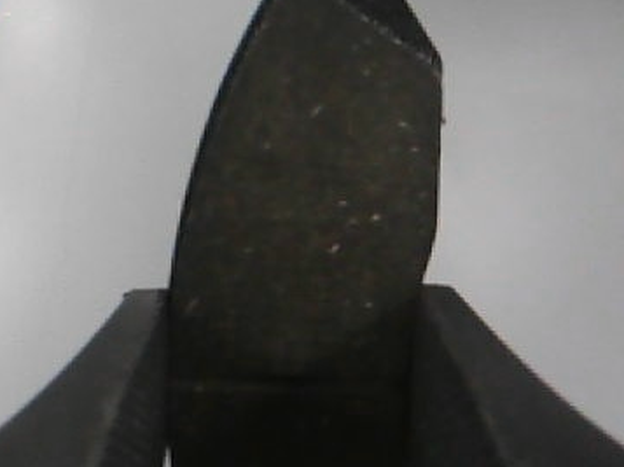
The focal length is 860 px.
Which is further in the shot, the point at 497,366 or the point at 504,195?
the point at 504,195

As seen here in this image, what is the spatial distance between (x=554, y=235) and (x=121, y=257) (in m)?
0.756

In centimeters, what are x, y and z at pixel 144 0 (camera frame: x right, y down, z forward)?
(-40.4, -55.8, 202.3)

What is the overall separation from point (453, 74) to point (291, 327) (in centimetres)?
180.8

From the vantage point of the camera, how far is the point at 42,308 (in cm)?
138.1

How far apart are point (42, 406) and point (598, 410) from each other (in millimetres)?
1309

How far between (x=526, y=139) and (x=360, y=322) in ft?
5.513

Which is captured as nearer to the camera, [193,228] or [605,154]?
[193,228]

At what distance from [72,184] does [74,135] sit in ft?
0.465

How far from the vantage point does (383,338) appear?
0.395 ft

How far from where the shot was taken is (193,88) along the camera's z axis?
5.883 ft

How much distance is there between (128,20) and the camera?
196.0 cm

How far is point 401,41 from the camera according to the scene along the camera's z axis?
11.4 centimetres

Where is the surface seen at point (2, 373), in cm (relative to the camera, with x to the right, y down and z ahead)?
(-45.5, 20.4, 129.6)

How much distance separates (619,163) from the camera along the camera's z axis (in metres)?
1.695

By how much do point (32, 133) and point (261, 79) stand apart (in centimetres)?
165.7

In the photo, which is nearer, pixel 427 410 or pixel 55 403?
pixel 55 403

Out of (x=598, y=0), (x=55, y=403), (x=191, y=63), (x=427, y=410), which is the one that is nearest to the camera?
(x=55, y=403)

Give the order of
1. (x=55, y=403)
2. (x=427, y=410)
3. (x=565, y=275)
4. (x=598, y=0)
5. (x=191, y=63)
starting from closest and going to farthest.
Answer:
(x=55, y=403) → (x=427, y=410) → (x=565, y=275) → (x=191, y=63) → (x=598, y=0)

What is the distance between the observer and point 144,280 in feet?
4.651

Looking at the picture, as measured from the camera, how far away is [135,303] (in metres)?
0.119

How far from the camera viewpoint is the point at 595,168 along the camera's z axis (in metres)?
1.679

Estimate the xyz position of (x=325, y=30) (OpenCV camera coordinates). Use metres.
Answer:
(0.002, -0.027, 0.114)
